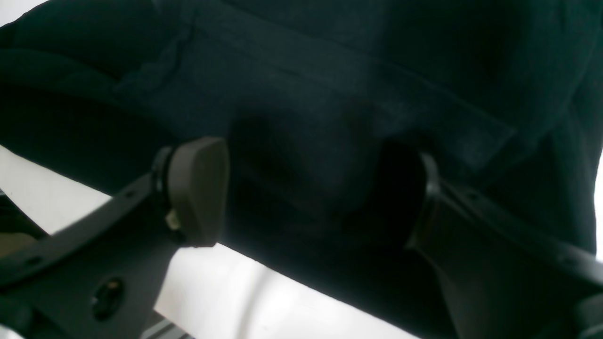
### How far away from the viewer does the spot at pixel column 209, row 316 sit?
192 mm

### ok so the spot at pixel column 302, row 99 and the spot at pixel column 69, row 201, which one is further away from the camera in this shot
The spot at pixel column 69, row 201

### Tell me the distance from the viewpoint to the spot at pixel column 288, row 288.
174 mm

